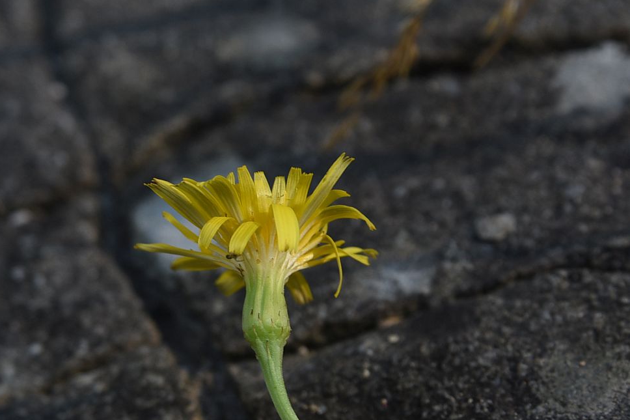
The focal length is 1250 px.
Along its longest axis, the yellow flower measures 3.2 centimeters.
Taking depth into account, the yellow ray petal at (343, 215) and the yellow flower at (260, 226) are 1.1 centimeters apart.
